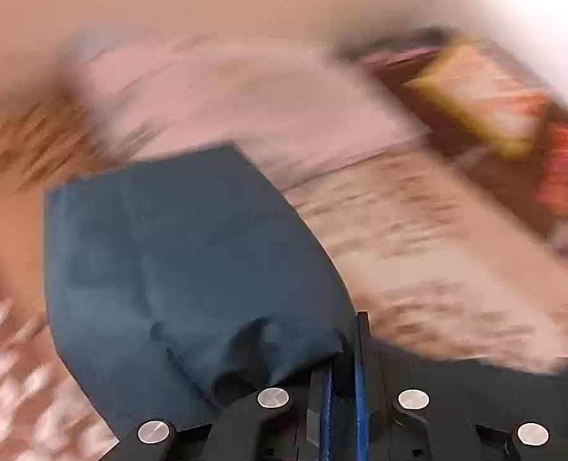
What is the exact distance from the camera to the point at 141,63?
1.621ft

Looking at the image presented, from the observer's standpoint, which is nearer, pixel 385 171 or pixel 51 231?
pixel 51 231

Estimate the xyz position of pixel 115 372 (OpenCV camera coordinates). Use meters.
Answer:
(-0.057, 0.046, 0.113)

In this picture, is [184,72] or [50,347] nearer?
[50,347]

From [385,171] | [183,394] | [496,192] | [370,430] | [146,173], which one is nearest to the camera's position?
[370,430]

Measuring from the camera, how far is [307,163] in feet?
1.876

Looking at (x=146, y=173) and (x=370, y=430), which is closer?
(x=370, y=430)

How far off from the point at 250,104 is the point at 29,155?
325mm

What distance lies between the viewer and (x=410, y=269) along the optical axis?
0.511m

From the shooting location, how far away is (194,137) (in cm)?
44.0

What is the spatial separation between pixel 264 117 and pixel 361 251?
24.1cm

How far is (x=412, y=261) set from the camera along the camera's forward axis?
1.731ft

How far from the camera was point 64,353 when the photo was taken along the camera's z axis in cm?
11.5

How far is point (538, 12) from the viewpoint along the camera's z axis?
105.6 centimetres

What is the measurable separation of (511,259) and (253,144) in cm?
53.4

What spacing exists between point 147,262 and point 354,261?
37.4cm

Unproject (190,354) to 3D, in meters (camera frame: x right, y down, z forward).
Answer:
(-0.030, 0.038, 0.112)

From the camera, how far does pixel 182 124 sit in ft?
1.462

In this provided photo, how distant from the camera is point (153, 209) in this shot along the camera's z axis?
0.147m

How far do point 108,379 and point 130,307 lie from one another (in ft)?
0.085

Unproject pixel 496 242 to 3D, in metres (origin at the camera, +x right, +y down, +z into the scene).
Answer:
(0.422, 0.025, 0.686)

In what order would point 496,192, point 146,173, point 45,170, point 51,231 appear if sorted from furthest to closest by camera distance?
1. point 496,192
2. point 45,170
3. point 146,173
4. point 51,231

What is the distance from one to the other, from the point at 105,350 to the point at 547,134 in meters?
1.247
